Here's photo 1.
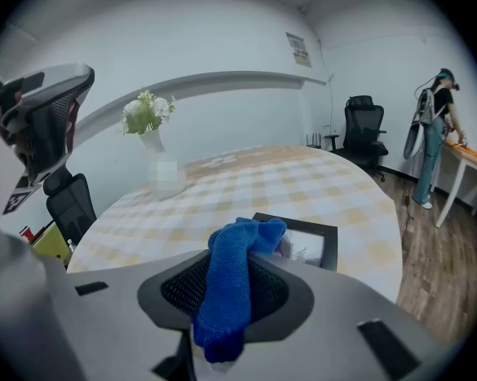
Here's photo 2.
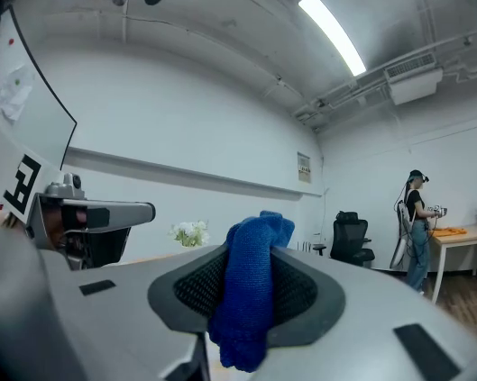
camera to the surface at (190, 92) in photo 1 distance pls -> I'd estimate 97.7 centimetres.
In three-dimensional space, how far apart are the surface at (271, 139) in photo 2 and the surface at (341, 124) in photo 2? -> Just about 182.2 centimetres.
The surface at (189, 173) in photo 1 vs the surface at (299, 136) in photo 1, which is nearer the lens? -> The surface at (189, 173) in photo 1 is the nearer one.
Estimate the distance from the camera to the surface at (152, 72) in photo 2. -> Around 115.2 centimetres.
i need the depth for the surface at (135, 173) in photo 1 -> That's 96.6 centimetres.
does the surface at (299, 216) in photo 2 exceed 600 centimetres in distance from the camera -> No.
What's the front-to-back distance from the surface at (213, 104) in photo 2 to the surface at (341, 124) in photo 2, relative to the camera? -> 70.9 centimetres more distance.
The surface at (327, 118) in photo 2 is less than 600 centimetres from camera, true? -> Yes.
